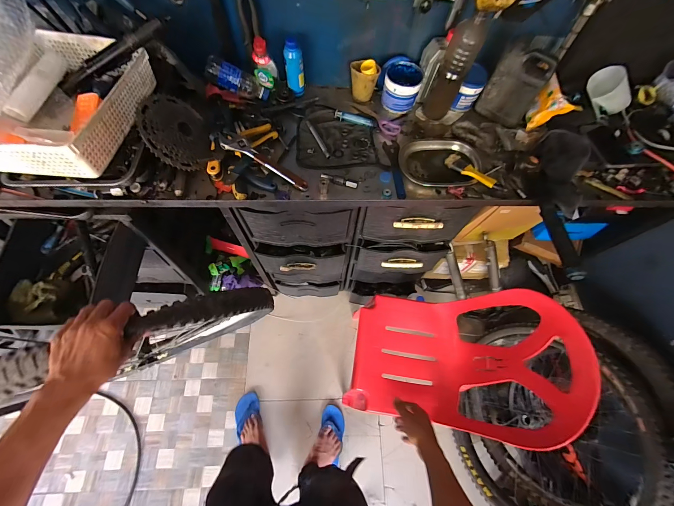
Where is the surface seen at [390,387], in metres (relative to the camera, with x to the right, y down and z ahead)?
(0.177, 0.443, 0.947)

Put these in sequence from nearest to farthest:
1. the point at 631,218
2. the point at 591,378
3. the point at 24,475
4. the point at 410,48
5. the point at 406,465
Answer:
1. the point at 24,475
2. the point at 591,378
3. the point at 410,48
4. the point at 631,218
5. the point at 406,465

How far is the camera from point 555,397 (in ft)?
2.184

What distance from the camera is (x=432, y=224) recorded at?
0.813 meters

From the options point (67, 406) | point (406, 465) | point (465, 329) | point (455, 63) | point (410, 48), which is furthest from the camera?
point (465, 329)

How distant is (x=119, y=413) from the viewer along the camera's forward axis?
122.9 centimetres

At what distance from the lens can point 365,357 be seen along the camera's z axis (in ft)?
3.238

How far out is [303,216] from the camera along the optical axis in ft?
2.566

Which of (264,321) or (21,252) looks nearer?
(21,252)

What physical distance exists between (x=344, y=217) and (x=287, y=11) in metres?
0.503

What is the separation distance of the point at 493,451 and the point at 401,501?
0.411 meters

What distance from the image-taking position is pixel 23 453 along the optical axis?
0.322 m

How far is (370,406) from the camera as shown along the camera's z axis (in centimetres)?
90.8

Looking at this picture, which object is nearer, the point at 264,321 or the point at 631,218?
the point at 631,218

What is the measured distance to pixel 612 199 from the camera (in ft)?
2.499

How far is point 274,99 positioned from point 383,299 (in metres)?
0.734

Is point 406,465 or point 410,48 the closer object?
point 410,48

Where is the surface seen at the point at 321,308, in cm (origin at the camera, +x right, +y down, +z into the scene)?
(-7.5, 27.5, 142.4)

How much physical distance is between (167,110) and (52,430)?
0.629 meters

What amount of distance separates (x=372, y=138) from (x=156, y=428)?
143.3 cm

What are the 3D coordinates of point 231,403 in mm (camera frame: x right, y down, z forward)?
(-461, 660, 1265)

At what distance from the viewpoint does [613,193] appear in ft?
2.464

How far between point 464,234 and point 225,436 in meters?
1.246
